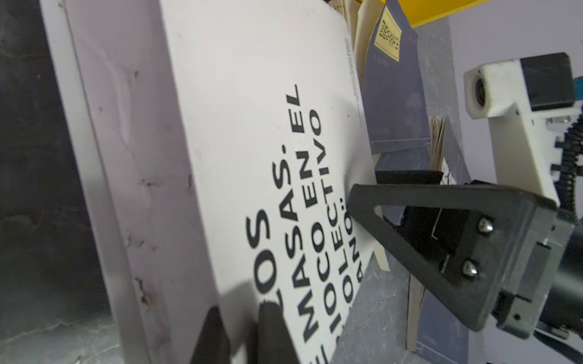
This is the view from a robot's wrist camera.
depth from camera for the spot at x=534, y=273
(Unit: inches) Digits only.
7.6
Depth estimate for the spot at x=544, y=97, please. (Unit: inches) Digits only.
8.5
So which is further, the spot at x=555, y=296 or the spot at x=412, y=114?
spot at x=412, y=114
Find the distance between the spot at x=555, y=296 and the spot at x=1, y=174. (Unit: inches) Digits only.
10.9
